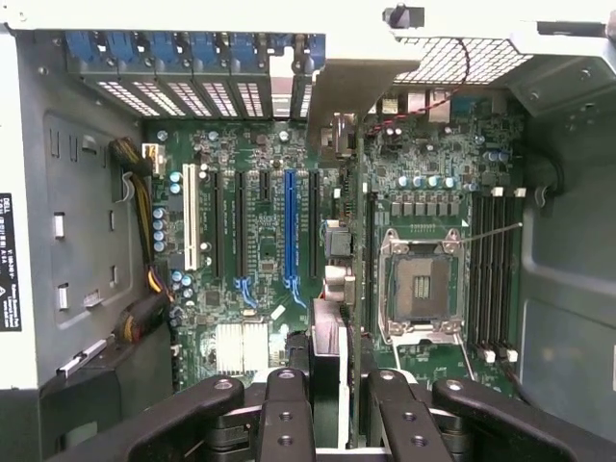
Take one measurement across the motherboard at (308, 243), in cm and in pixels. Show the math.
Actual size ~ 31.2 cm
Edges: (154, 243), (515, 244)
Apparent size = sqrt((515 - 154)**2 + (244 - 243)**2) = 361 px
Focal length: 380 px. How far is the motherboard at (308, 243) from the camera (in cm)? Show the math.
Distance = focal length * actual size / apparent size = 380 * 31.2 / 361 = 32.8 cm
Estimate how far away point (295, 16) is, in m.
0.167
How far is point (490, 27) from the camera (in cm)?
17.3
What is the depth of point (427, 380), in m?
0.341
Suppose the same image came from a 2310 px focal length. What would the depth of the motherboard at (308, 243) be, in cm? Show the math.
Distance = focal length * actual size / apparent size = 2310 * 31.2 / 361 = 199.6 cm
